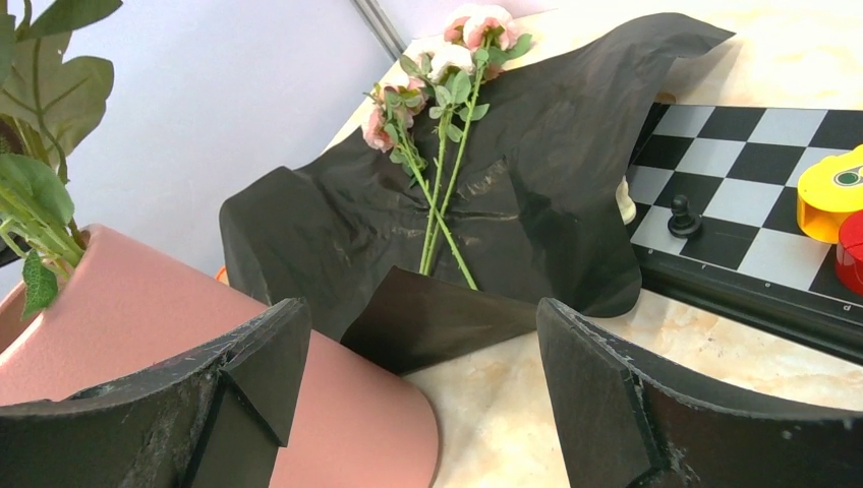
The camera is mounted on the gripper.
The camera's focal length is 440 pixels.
**Work out how far the gripper fingertips are from the chessboard at [727, 157].
A) 295 millimeters
B) 159 millimeters
C) 86 millimeters
D) 545 millimeters**
A

**what is distance of the vase at [138, 307] to the camera
A) 358 millimeters
B) 192 millimeters
C) 667 millimeters
D) 1243 millimeters**
B

**How far in front of the tool tip does the red block at [849, 248] sit along the gripper's pointing direction, ignoring sideways offset?
A) 60 millimeters
B) 98 millimeters**
A

**what sideways move puts the gripper in line with the red block at [849, 248]?
A) 215 millimeters to the right
B) 215 millimeters to the left**
A

**What's the left-right separation from the fingertips to the black pawn at [684, 223]?
A) 177 millimeters to the left
B) 177 millimeters to the right**
B

**Quick one: depth of the black pawn at [684, 223]?
A) 625 millimeters
B) 299 millimeters**
B

